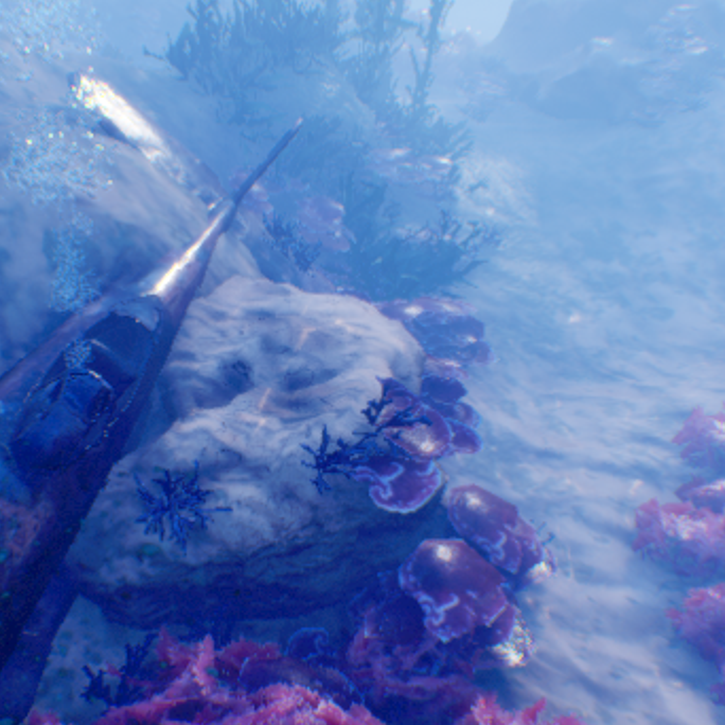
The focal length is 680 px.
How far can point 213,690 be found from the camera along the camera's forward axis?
5.01 meters

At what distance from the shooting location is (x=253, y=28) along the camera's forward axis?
14.0m

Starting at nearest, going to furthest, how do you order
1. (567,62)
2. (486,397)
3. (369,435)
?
(369,435)
(486,397)
(567,62)

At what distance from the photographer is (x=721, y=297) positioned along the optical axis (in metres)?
14.6

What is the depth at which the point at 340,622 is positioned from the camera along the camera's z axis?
6.47 m

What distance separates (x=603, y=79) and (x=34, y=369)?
1759 cm

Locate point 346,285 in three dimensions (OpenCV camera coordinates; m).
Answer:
(-0.33, -1.38, 12.23)

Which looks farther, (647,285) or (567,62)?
(567,62)

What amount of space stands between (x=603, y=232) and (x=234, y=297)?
34.9ft

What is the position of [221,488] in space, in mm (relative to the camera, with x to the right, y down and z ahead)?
(-1263, 1118, 5880)

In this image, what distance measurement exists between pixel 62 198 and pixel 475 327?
257 inches

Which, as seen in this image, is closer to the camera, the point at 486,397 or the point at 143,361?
the point at 143,361

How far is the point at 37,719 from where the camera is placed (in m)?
4.68

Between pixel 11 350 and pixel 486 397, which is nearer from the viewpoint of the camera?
pixel 11 350

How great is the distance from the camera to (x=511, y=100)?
21418mm

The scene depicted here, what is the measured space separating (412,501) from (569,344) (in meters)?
8.47

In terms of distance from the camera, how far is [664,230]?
16.0m

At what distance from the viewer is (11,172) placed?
6.88 meters

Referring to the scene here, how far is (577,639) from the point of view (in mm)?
7377

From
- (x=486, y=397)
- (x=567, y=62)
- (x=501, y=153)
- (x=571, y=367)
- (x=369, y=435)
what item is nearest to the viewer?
(x=369, y=435)

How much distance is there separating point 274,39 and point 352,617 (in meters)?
12.5

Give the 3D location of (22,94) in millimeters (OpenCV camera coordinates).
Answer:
(-5337, -4191, 10228)

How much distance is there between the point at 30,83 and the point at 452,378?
26.8 feet
